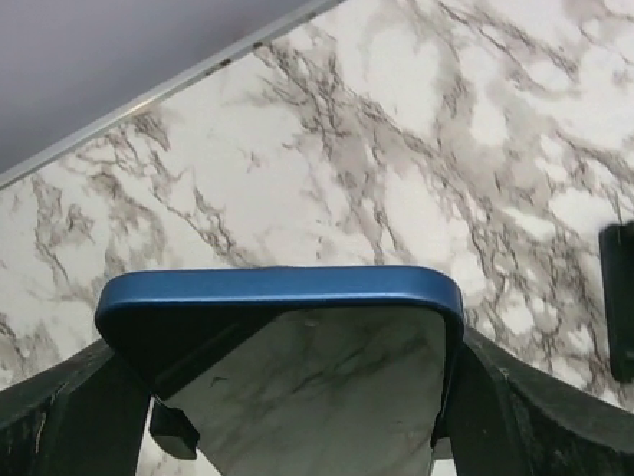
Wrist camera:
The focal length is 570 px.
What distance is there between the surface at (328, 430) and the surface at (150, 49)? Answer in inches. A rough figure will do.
Best guess: 15 in.

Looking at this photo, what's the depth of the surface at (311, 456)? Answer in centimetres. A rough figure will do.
That's 18 cm.

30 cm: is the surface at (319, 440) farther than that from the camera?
no

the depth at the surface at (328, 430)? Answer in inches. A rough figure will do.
Approximately 6 in.

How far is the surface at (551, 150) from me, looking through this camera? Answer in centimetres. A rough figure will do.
44 cm.

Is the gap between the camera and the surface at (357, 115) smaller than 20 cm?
no

